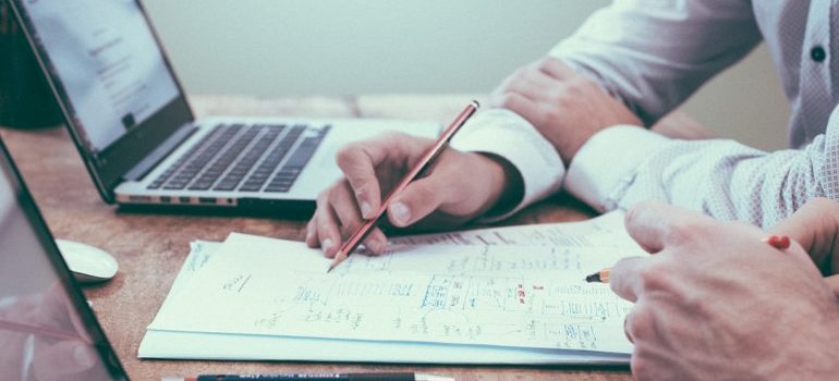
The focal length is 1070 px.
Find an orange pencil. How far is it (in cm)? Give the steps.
Pixel: (403, 183)
Opposite edges: (327, 270), (477, 102)
Size in pixels = √((477 − 327)² + (270 − 102)²) = 225 px
True size ≈ 14.8 cm
Distance from the camera = focal length × true size / size in pixels = 1070 × 14.8 / 225 = 70.4 cm
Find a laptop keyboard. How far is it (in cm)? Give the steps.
Pixel: (244, 159)
Opposite edges: (148, 185), (323, 139)
Size in pixels = √((323 − 148)² + (185 − 139)²) = 181 px
True size ≈ 14.0 cm
Distance from the camera = focal length × true size / size in pixels = 1070 × 14.0 / 181 = 82.8 cm
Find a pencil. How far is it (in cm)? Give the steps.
Pixel: (768, 240)
Opposite edges: (585, 279), (790, 240)
Size in pixels = √((790 − 585)² + (279 − 240)²) = 209 px
True size ≈ 10.6 cm
Distance from the camera = focal length × true size / size in pixels = 1070 × 10.6 / 209 = 54.3 cm
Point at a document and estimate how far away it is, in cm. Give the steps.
Pixel: (405, 300)
Opposite edges: (166, 300), (623, 300)
Size in pixels = 623 − 166 = 457 px
True size ≈ 26.6 cm
Distance from the camera = focal length × true size / size in pixels = 1070 × 26.6 / 457 = 62.3 cm
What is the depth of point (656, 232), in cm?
57.5
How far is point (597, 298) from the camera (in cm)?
62.4
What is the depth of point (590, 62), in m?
0.917
